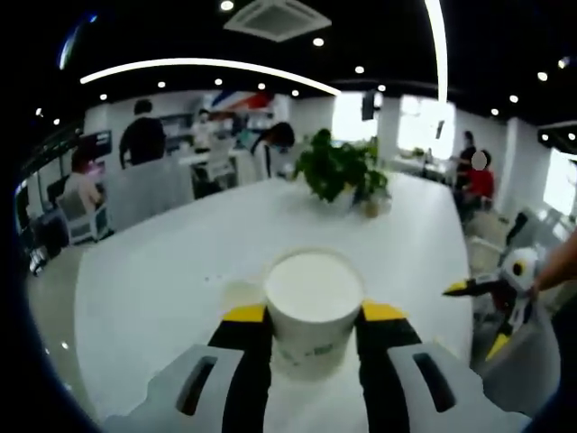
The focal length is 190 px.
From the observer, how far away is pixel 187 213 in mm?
751

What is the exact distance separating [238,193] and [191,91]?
4.552 metres

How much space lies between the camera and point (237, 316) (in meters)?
0.089

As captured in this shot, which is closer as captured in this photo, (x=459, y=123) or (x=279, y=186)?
(x=279, y=186)

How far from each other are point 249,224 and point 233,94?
206.70 inches

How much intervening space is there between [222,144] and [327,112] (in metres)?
3.979

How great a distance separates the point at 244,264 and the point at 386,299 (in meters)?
0.361

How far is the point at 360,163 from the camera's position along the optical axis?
67.0 centimetres

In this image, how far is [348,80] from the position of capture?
3.960m

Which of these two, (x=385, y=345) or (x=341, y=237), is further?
(x=341, y=237)

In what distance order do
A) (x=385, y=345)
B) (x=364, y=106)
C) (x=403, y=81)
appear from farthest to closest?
(x=403, y=81)
(x=364, y=106)
(x=385, y=345)

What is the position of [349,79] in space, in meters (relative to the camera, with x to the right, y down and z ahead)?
(1.071, -3.697, 3.920)

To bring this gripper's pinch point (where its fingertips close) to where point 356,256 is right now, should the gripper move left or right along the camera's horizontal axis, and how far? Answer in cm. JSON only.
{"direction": "right", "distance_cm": 14.0}

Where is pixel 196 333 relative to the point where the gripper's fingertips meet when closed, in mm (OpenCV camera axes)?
(-212, 163, 152)

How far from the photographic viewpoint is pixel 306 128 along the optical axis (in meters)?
5.762

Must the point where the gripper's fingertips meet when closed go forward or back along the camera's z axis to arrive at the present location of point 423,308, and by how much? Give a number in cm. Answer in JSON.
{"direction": "forward", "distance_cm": 22.1}

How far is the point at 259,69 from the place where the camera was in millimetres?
3007

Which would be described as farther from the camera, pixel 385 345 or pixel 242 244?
pixel 242 244

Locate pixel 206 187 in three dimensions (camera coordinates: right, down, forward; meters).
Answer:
(-1.472, -0.501, 2.458)

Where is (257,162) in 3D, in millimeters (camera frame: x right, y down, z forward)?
(-394, -458, 1407)

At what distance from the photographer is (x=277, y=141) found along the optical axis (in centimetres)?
135.9

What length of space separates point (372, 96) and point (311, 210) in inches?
63.63

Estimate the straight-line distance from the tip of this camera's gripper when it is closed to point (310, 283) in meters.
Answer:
0.037

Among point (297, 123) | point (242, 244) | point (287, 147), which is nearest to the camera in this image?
point (242, 244)

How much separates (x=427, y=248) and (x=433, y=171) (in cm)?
270.2

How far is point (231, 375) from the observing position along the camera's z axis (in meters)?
0.046

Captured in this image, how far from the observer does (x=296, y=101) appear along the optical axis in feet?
18.359
